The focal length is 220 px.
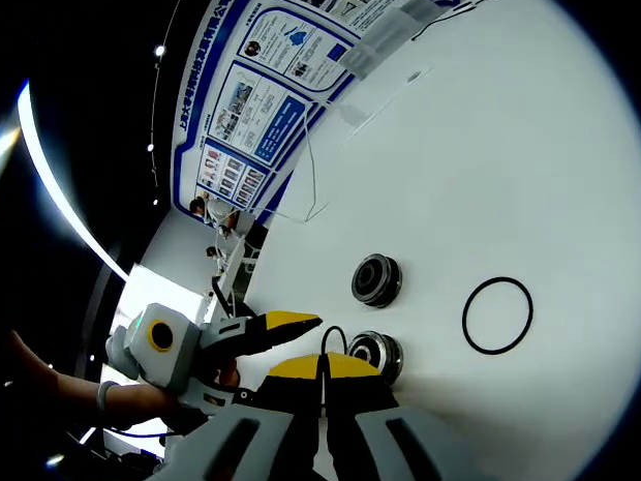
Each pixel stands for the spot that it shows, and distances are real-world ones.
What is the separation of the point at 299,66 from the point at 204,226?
12.230ft

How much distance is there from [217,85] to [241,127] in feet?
2.116

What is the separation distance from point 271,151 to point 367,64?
79.28 inches

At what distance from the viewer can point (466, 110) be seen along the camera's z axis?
0.167 m

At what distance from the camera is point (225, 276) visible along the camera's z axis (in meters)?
1.880

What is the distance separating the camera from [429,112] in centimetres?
23.1

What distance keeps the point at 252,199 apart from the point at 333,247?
3.318m

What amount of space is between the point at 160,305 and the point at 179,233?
15.554ft

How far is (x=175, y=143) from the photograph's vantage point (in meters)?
2.541

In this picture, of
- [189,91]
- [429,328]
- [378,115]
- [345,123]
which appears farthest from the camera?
[189,91]

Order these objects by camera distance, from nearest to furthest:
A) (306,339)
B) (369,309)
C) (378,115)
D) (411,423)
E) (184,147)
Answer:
(411,423), (369,309), (306,339), (378,115), (184,147)

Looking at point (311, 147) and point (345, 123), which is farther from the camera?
point (311, 147)

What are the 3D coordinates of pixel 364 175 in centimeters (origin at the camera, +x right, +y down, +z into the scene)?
(6.6, -9.9, 31.6)

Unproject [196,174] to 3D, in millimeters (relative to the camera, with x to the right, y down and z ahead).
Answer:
(-1999, -1093, 3036)

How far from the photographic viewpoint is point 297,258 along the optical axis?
40.2 centimetres

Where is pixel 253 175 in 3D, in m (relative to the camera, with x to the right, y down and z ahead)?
(-0.948, -0.934, 2.927)

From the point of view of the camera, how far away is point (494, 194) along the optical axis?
4.52 inches

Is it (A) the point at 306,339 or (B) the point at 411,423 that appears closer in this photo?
(B) the point at 411,423

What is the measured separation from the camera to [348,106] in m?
0.430

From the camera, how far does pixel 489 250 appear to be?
0.106 metres

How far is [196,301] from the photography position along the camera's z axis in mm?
3794

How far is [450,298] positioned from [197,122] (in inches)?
123.38

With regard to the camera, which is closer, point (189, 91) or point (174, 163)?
point (189, 91)
